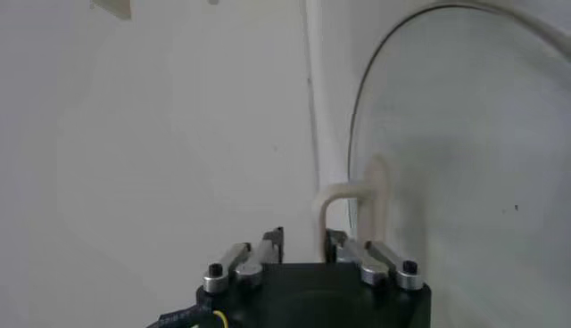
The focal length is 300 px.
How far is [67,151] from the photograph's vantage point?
471 mm

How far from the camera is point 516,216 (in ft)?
0.45

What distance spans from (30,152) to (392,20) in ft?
1.80

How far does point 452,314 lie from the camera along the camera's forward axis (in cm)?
19.2

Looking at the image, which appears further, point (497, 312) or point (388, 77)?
point (388, 77)

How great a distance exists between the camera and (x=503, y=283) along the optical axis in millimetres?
148

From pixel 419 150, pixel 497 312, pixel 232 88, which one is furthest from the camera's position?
pixel 232 88

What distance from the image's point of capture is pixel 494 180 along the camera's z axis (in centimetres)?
14.5

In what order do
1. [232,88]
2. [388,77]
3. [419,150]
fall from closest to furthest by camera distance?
1. [419,150]
2. [388,77]
3. [232,88]

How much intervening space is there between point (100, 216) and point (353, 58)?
1.558ft

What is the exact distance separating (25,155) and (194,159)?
26.0cm

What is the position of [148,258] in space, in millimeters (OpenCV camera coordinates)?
(-246, 162, 526)

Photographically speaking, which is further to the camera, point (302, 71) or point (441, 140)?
point (302, 71)

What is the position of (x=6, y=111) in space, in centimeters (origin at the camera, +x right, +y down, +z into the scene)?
(-42.7, -8.7, 44.7)

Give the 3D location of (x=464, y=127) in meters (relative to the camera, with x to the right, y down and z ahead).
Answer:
(0.097, -0.022, 0.159)

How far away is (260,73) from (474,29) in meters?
0.38

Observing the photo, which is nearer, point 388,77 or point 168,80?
point 388,77

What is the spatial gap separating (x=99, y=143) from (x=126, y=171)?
0.06 m

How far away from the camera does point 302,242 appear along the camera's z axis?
56.4 cm

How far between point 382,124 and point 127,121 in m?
0.41

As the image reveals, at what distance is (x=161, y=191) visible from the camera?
505mm

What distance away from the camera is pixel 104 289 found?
0.53 m

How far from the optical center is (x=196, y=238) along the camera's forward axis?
0.53 metres
